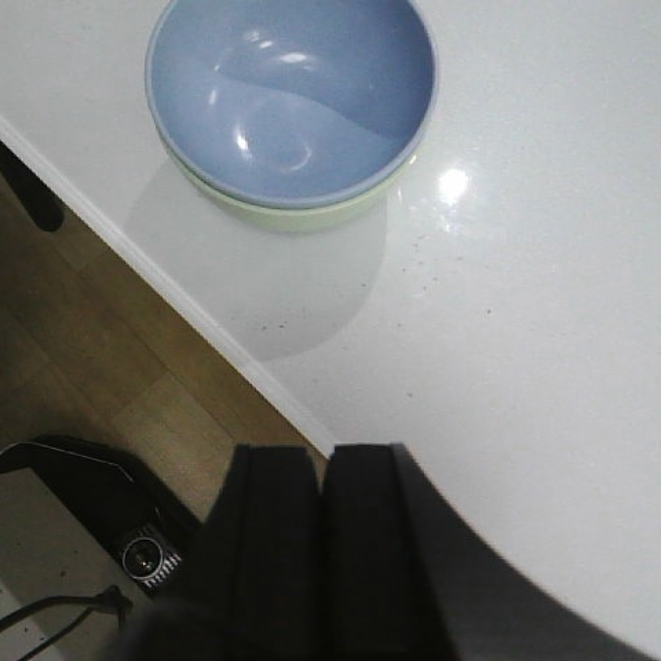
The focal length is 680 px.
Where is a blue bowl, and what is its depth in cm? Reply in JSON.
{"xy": [292, 103], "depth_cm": 37.0}
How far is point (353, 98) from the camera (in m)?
0.365
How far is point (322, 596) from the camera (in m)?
0.081
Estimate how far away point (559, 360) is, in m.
0.341
